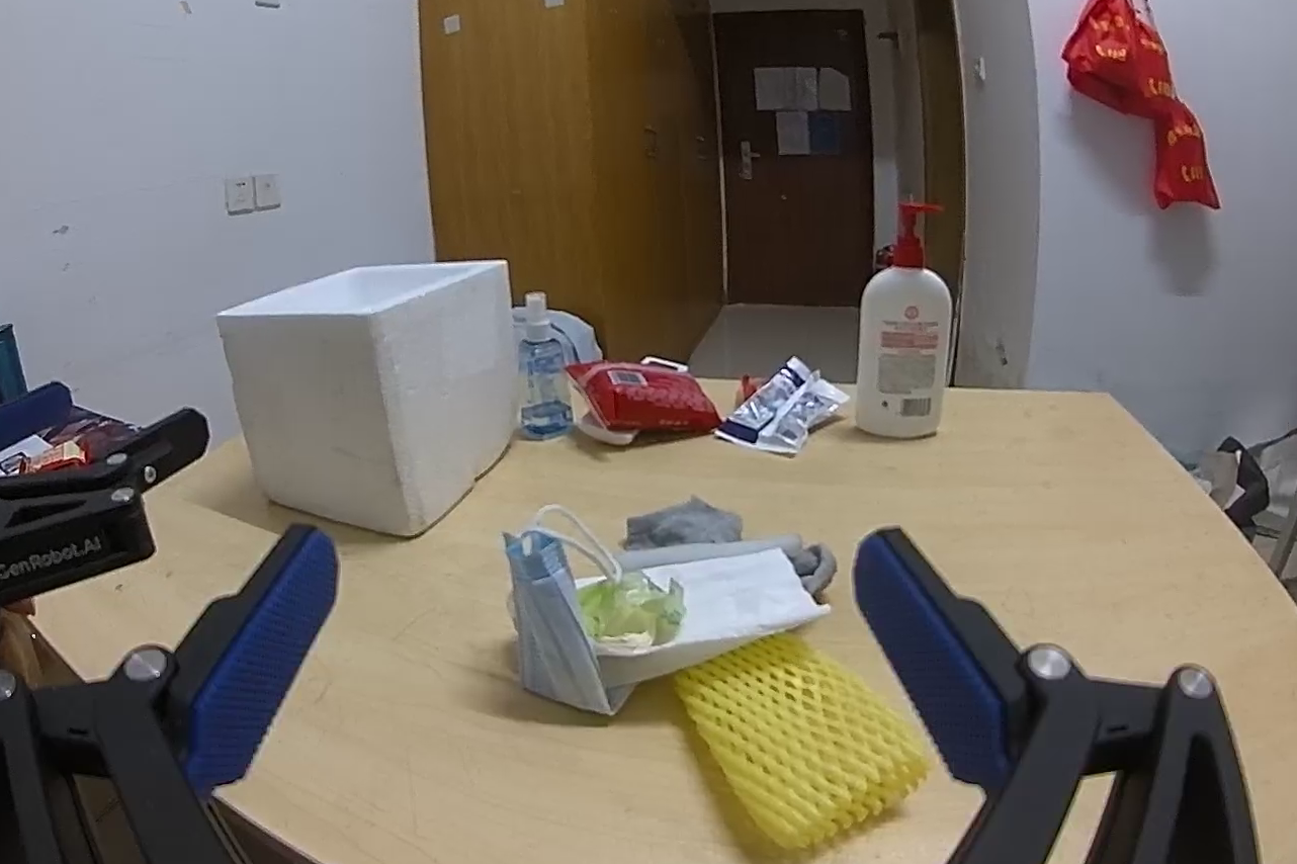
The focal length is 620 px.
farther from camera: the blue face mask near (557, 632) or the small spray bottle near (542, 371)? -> The small spray bottle is the more distant one.
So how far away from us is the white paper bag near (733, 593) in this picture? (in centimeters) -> Around 28.1 centimeters.
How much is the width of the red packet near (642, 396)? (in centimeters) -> 6.2 centimeters or so.
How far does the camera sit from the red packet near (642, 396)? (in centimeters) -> That's 51.5 centimeters.
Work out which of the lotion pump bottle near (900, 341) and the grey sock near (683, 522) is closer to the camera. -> The grey sock is in front.
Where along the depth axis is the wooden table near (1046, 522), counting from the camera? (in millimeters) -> I'd estimate 335 millimeters.
